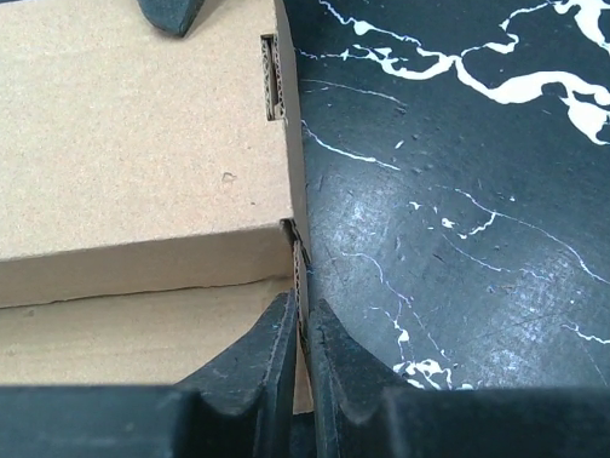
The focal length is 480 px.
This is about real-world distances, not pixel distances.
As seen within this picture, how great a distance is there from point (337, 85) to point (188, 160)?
88mm

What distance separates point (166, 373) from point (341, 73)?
136 mm

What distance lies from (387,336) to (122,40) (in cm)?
12.9

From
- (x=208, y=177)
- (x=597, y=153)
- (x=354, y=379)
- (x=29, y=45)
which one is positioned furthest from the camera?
(x=597, y=153)

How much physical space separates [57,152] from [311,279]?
0.092m

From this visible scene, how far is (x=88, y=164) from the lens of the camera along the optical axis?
0.451ft

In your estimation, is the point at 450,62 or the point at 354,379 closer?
the point at 354,379

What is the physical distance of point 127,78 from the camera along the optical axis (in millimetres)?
145

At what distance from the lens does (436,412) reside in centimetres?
3.2

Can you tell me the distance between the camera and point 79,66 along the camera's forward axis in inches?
5.87

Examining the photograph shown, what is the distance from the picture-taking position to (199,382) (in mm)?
80

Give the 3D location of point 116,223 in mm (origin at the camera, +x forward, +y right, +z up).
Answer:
(131, -52, 1)

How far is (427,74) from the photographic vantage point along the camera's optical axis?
0.194 m

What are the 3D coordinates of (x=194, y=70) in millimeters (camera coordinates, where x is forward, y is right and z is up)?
(143, -33, 47)

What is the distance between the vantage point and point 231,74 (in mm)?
141

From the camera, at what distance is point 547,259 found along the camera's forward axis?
0.542 ft

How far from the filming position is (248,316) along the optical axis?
0.167 m

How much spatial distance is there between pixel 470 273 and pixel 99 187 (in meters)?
0.124

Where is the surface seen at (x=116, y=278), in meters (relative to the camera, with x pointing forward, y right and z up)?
(0.153, -0.061, -0.016)

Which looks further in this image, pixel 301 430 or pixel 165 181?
pixel 301 430

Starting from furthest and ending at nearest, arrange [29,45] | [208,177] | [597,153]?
1. [597,153]
2. [29,45]
3. [208,177]

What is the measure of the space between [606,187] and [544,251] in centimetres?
3.5

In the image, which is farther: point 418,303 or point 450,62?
point 450,62
